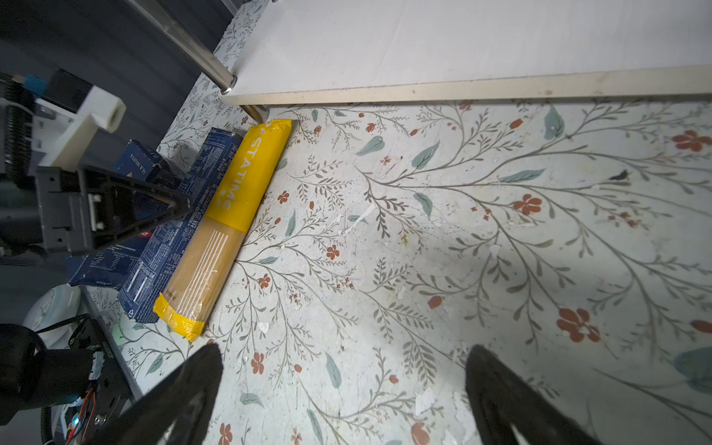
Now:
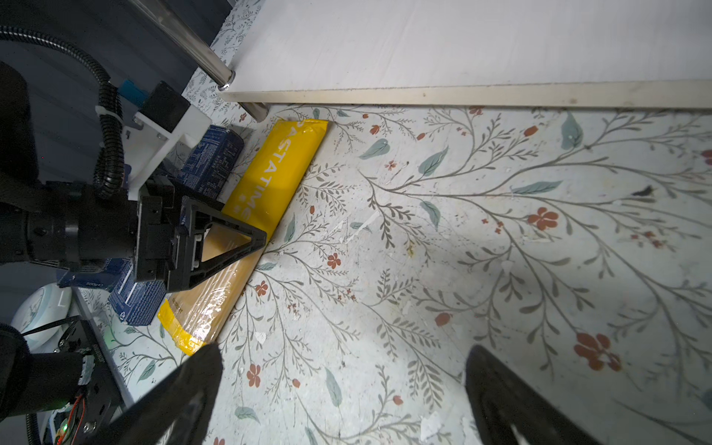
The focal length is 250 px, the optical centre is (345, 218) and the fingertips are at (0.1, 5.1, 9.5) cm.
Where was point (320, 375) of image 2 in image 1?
[320, 359]
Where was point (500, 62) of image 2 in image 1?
[482, 59]
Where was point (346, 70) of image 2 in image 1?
[341, 71]
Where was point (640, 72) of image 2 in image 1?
[607, 64]
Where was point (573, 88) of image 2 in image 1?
[547, 80]
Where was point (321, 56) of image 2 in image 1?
[318, 59]
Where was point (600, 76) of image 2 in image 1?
[571, 69]
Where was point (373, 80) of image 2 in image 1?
[366, 79]
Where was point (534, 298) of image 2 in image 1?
[520, 278]
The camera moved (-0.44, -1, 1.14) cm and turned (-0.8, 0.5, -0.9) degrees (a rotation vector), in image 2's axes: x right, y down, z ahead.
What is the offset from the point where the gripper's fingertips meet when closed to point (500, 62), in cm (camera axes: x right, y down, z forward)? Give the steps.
In image 1: (482, 59)
Lens distortion: small
Corrected for the turn = (482, 59) rotated by (0.8, -0.5, 0.9) degrees = (483, 57)
Parallax in x = 483 - 500 = -17 px
Pixels from centre = 483 - 345 = 138 px
Depth = (focal length × move right - pixels from centre × move ahead) / parallax = (250 × (-0.44) - 138 × 1.14) / (-17) = (-110 - 157.32) / (-17) = -267.32 / (-17) = 15.7 cm
Right of the camera ≈ 9.9 cm
Down from the camera ≈ -9.2 cm
Offset = (right, down, depth) - fingertips = (9.9, -9.2, 15.7) - (0.1, 5.1, 9.5) = (9.8, -14.3, 6.2) cm
Would the fingertips close on that exact spot? no
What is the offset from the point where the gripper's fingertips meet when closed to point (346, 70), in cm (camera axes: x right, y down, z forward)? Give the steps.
In image 1: (341, 71)
Lens distortion: small
Corrected for the turn = (341, 71) rotated by (0.8, -0.5, 0.9) degrees = (341, 66)
Parallax in x = 341 - 346 = -5 px, too small to triangulate
Depth by eye ≈ 22.1 cm
Right of the camera ≈ 0.1 cm
Down from the camera ≈ -12.2 cm
Offset = (right, down, depth) - fingertips = (0.1, -12.2, 22.1) - (0.1, 5.1, 9.5) = (0.0, -17.3, 12.6) cm
Would the fingertips close on that exact spot? no
